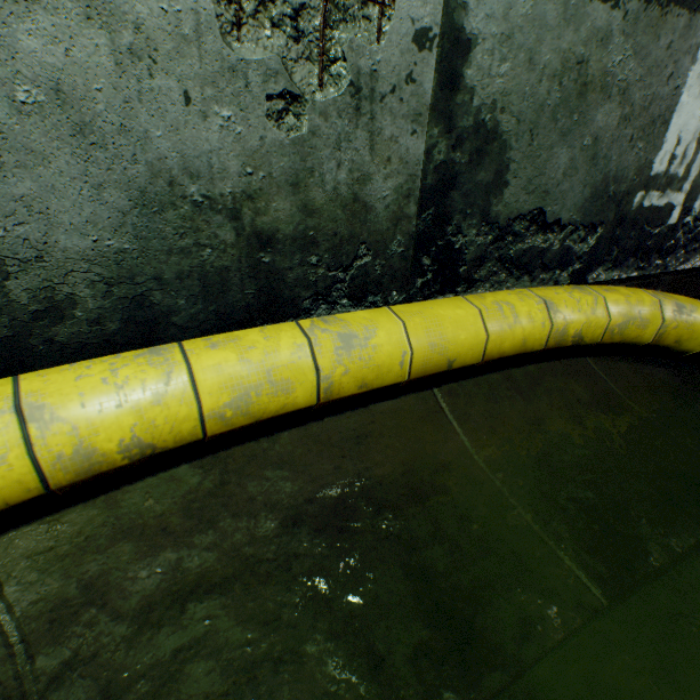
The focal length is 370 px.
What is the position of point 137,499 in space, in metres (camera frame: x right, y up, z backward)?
(-0.80, -0.56, -1.36)

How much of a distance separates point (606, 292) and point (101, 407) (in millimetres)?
2760

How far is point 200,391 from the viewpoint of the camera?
1.30 metres

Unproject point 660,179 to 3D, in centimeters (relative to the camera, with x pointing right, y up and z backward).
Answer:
(227, 124, -270)

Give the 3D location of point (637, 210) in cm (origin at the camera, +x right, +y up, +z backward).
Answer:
(214, 104, -274)

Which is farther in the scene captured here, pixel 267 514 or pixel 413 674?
pixel 267 514

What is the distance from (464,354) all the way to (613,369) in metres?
1.39

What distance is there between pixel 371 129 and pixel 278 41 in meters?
0.50

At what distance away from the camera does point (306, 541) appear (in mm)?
1417

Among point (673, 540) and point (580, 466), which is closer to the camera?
point (673, 540)

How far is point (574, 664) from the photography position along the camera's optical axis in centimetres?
127

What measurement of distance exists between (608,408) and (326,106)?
2.31 meters

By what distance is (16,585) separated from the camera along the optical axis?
3.66ft

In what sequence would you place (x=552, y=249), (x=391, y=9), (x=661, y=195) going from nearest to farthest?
1. (x=391, y=9)
2. (x=552, y=249)
3. (x=661, y=195)

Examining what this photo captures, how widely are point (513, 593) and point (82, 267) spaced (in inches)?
77.3

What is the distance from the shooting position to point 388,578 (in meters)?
1.35

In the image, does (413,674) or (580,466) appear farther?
(580,466)

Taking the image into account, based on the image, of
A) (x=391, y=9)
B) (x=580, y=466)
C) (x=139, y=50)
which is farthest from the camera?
(x=580, y=466)

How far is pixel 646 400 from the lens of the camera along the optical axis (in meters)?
2.38

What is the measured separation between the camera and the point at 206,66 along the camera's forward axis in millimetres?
1281

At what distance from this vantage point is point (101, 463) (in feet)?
3.85

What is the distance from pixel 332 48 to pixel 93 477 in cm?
182

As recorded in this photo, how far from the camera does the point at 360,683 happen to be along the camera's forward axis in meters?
1.09
